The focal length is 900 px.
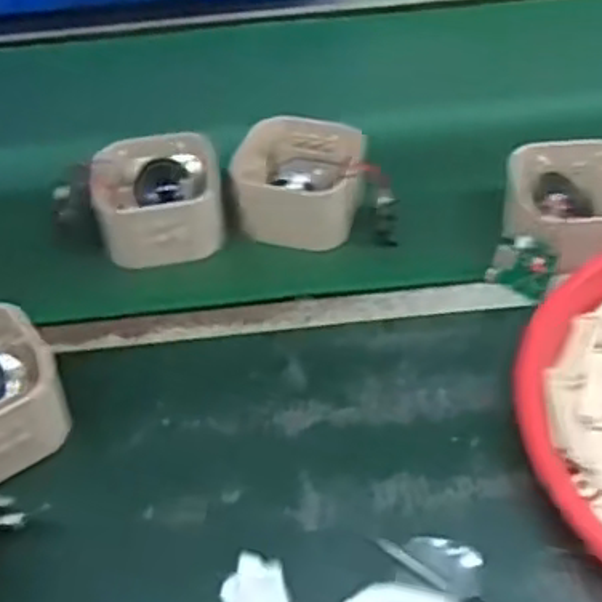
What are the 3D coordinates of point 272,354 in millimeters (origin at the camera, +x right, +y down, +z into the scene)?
(-18, 35, 600)

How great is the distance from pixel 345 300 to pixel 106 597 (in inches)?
9.94

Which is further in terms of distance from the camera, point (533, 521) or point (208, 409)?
point (208, 409)

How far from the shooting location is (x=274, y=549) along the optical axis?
51.4cm

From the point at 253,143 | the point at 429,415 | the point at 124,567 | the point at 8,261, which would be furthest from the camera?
the point at 8,261

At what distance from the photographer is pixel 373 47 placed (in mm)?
918

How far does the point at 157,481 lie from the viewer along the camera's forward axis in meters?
0.54

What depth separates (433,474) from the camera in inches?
21.19

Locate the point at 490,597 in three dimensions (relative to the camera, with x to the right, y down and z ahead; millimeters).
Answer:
(101, 156, 489)

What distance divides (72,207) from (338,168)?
20.3 cm

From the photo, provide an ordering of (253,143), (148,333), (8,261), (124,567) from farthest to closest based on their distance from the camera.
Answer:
(8,261), (253,143), (148,333), (124,567)

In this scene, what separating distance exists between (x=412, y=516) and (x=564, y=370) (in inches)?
5.37

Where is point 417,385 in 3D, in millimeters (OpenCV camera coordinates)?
(74, 53, 575)

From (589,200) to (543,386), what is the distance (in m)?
0.18

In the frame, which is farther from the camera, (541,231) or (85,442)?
(541,231)

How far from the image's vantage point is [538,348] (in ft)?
1.84

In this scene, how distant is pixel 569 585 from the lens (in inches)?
19.37

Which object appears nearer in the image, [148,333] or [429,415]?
[429,415]

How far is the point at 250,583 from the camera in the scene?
32.9 cm

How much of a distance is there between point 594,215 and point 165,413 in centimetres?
33.6

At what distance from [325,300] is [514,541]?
8.32 inches

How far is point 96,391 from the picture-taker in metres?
0.58

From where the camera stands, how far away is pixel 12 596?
500mm
